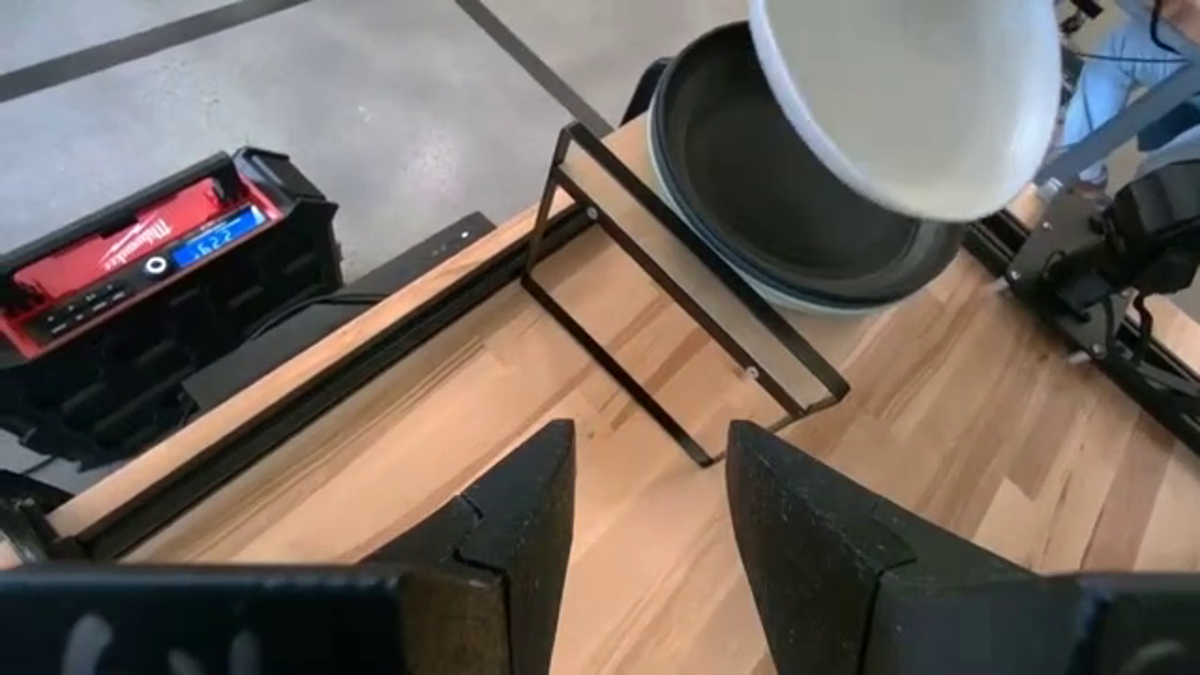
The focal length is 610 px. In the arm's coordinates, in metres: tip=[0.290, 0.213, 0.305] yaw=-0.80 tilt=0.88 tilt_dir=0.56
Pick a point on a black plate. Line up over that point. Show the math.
Black plate: at (844, 254)
Spot straight below the gripper: (496, 609)
Gap right in the picture ≈ 0.168 m
Gap up in the picture ≈ 0.179 m
Picture right, in the arm's axes = (cos(yaw), sin(yaw)) = (cos(-0.80), sin(-0.80)) = (0.697, -0.717)
Picture up, in the arm's axes = (-sin(yaw), cos(yaw)) = (0.717, 0.697)
Move = gap right × picture right + gap up × picture up = 0.168 × (0.697, -0.717) + 0.179 × (0.717, 0.697) = (0.245, 0.004) m
Goal = tip + move = (0.290, 0.213) + (0.245, 0.004) = (0.535, 0.217) m
Distance to move = √(0.245² + 0.004²) = 0.245 m
Lined up already (within 0.02 m)? 0.245 ≥ 0.02, so no
